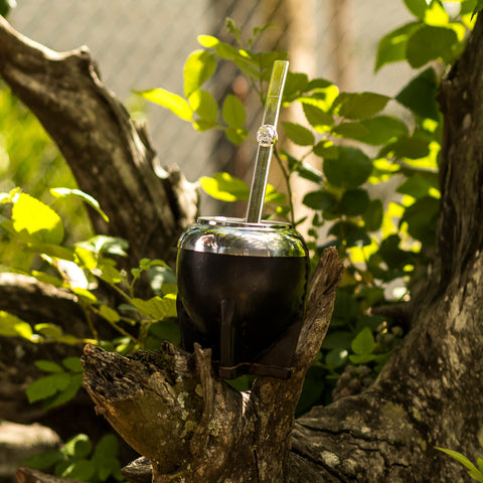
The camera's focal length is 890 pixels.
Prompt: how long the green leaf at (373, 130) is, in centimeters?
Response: 6.8 centimeters

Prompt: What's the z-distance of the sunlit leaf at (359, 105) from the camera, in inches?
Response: 28.6 inches

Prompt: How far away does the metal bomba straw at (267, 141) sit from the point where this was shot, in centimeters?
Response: 59.2 centimeters

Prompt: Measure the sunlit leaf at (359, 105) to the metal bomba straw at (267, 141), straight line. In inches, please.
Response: 6.4 inches

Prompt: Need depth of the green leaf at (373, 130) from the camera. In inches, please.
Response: 31.9 inches

